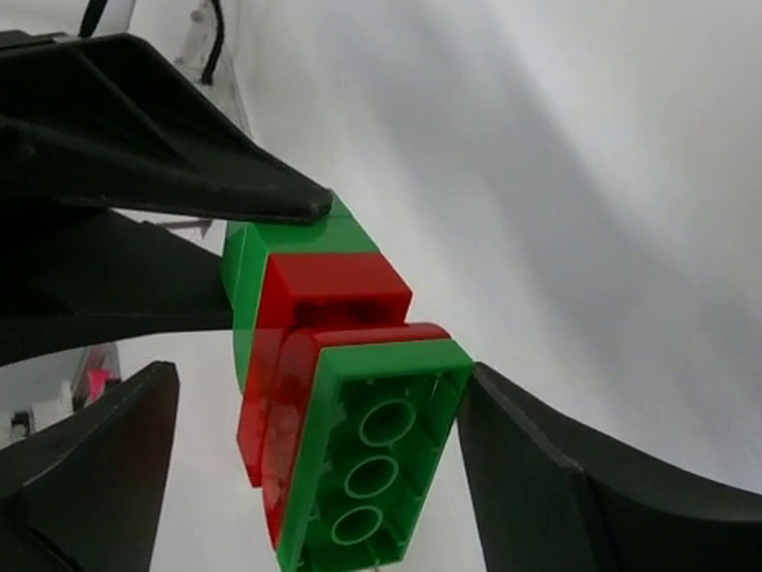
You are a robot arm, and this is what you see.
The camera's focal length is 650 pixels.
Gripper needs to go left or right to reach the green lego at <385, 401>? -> Right.
